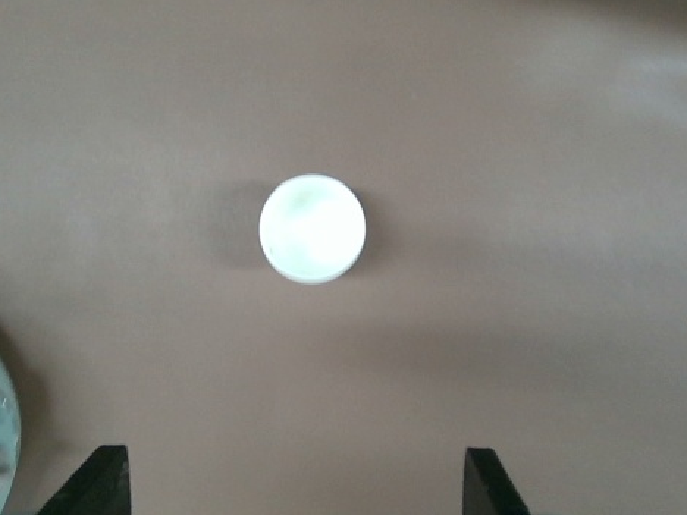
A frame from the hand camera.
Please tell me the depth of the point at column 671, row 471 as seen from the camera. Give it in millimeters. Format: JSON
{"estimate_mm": 535}
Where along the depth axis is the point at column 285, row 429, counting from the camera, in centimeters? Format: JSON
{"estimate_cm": 50.5}
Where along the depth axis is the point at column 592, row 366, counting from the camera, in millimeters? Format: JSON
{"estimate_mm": 524}
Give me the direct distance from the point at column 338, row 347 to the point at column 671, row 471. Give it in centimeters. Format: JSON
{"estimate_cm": 33.7}
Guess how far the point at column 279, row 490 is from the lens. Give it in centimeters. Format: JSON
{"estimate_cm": 50.8}
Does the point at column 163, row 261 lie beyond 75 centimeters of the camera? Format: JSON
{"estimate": false}
